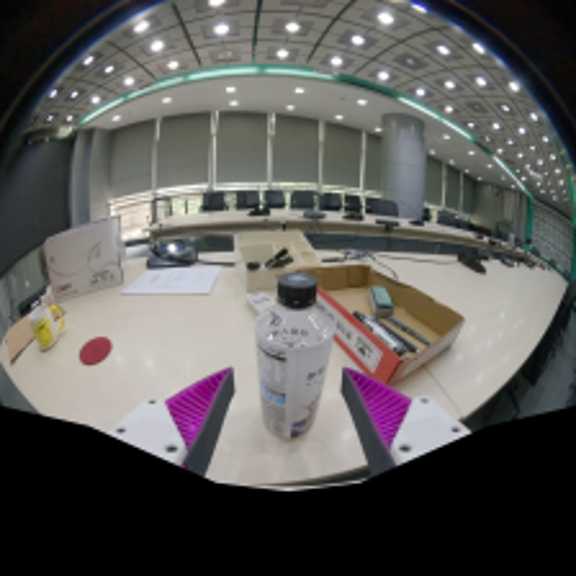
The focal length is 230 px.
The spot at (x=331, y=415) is 0 millimeters above the tabletop.
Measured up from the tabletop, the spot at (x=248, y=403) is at 0 millimeters.
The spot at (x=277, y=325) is 159 millimeters above the tabletop.
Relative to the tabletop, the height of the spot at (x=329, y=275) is 44 millimeters.
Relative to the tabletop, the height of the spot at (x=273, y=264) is 71 millimeters.
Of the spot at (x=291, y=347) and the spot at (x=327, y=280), the spot at (x=291, y=347) is higher.
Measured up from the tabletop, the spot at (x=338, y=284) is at 15 millimeters.
